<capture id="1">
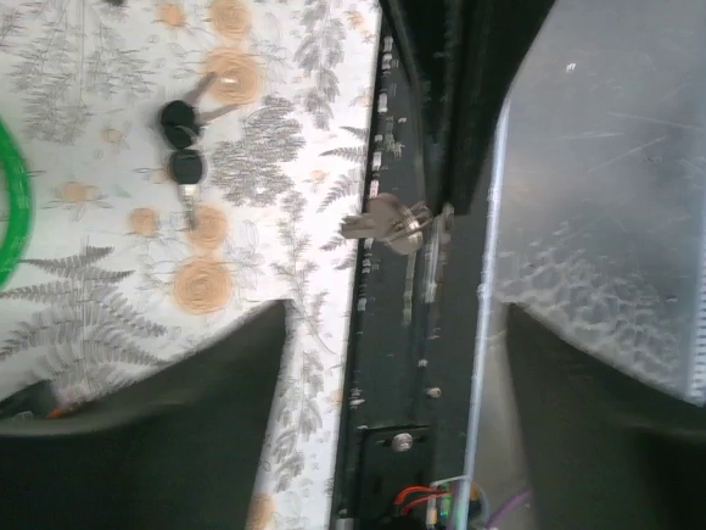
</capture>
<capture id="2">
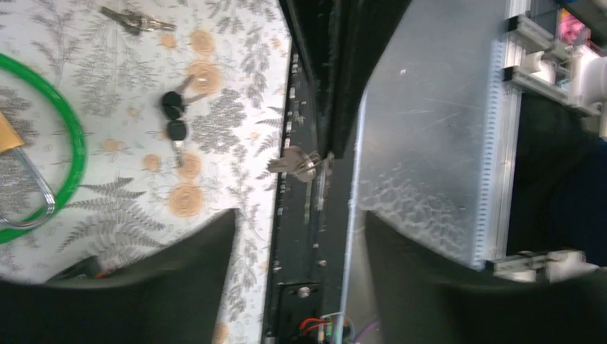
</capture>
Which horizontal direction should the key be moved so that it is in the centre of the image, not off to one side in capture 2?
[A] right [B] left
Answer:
[A] right
